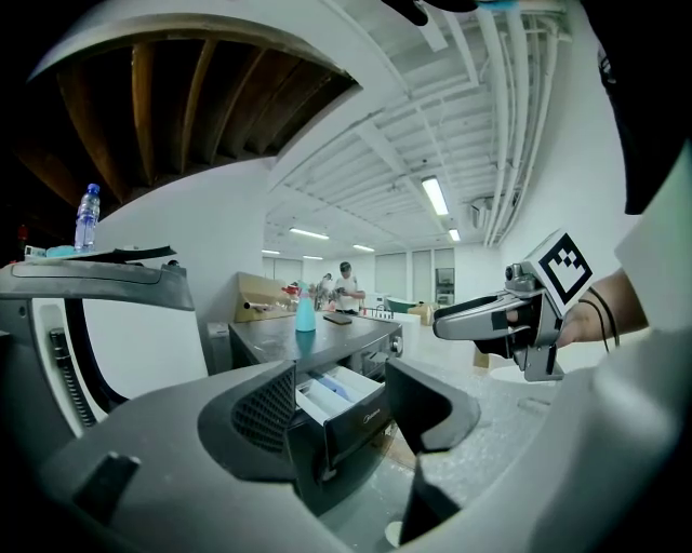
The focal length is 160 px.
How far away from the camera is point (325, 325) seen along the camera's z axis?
70.7cm

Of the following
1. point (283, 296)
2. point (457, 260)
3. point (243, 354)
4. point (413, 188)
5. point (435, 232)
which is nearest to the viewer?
point (243, 354)

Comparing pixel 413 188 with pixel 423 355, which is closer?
pixel 413 188

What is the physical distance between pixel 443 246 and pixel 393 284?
2365 mm

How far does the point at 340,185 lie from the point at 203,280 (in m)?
2.348

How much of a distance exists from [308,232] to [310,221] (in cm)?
28.4

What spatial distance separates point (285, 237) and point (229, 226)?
3.497 meters

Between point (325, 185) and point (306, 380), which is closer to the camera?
point (306, 380)

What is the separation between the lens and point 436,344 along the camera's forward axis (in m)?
3.133

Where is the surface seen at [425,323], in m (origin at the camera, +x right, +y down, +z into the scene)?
(2.258, 1.311, 4.335)

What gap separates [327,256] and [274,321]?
204.32 inches

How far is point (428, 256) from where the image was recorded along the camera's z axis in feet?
18.280

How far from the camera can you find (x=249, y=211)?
155.0 centimetres

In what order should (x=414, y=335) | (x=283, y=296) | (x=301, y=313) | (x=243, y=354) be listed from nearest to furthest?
(x=243, y=354)
(x=301, y=313)
(x=283, y=296)
(x=414, y=335)

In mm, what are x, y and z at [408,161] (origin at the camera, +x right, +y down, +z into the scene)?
(834, -1578, 1869)

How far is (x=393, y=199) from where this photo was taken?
2.876 m

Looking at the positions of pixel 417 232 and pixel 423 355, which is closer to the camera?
pixel 423 355

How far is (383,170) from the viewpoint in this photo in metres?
2.087

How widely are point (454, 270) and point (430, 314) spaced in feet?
6.977

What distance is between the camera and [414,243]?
17.468 feet

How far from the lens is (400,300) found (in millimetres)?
5568

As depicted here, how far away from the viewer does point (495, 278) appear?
4.278 m

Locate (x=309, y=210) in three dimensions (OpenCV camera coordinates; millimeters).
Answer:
(-790, -1466, 3343)
